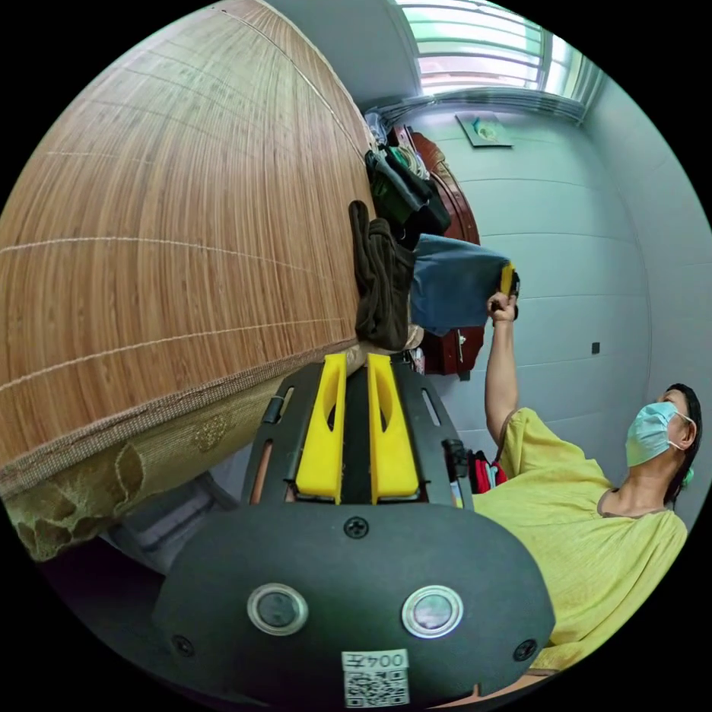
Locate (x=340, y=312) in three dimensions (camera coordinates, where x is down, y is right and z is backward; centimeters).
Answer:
(-9.0, -3.2, -43.9)

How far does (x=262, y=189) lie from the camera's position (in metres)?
0.233

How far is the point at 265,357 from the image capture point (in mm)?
232

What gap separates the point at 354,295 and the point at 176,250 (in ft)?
1.380

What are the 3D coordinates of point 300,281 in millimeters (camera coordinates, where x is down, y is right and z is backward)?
(-113, -85, -310)

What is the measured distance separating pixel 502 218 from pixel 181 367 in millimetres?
2183

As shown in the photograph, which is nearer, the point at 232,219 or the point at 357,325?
the point at 232,219

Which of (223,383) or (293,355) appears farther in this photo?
(293,355)

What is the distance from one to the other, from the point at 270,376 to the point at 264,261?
0.465 feet

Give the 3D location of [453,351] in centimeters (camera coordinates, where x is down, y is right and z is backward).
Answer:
(-3.8, 71.0, -147.0)

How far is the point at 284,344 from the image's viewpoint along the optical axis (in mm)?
267

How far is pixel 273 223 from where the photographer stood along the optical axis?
0.255 meters

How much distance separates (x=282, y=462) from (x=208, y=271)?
0.192 meters

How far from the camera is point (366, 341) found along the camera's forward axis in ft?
1.849

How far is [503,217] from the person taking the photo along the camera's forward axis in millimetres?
1346

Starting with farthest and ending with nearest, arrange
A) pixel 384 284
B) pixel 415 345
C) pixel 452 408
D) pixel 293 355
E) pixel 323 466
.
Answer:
pixel 452 408
pixel 415 345
pixel 384 284
pixel 293 355
pixel 323 466

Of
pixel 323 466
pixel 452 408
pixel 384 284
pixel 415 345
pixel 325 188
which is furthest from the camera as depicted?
pixel 452 408

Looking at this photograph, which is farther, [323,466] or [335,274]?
[335,274]

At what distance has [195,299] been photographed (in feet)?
0.507

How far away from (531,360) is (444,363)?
36.27 inches

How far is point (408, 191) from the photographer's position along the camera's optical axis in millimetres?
745

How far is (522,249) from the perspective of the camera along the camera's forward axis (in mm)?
1363
